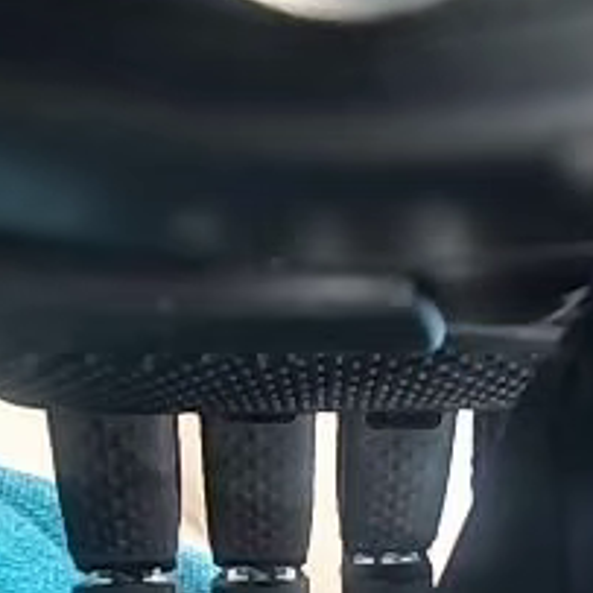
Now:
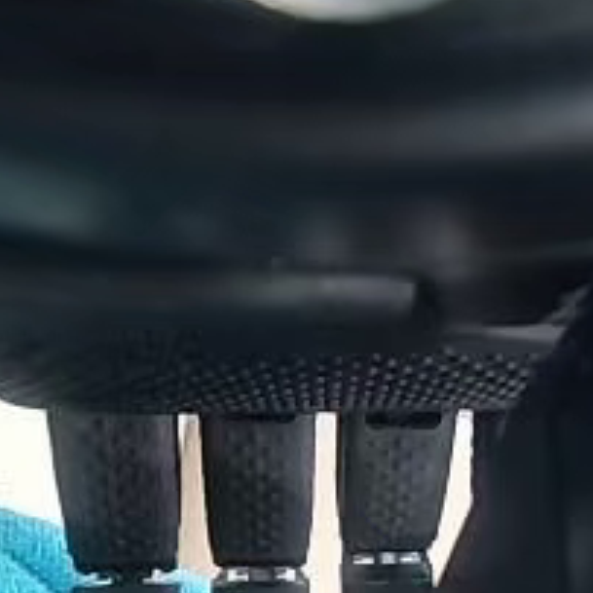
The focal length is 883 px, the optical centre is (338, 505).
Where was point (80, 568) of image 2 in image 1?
on the gripper
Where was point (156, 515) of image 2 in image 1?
on the gripper
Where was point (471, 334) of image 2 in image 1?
on the gripper
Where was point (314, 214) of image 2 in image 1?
on the gripper
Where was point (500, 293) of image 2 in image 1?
on the gripper
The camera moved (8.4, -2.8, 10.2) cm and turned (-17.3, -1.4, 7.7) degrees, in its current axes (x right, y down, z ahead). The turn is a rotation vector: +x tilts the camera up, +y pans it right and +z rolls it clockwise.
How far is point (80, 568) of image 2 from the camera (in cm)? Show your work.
Match in image 1: it moves with the camera, so can't triangulate
Depth ≈ 12.7 cm
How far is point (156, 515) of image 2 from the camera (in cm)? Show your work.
Match in image 1: it moves with the camera, so can't triangulate
Depth ≈ 12.2 cm
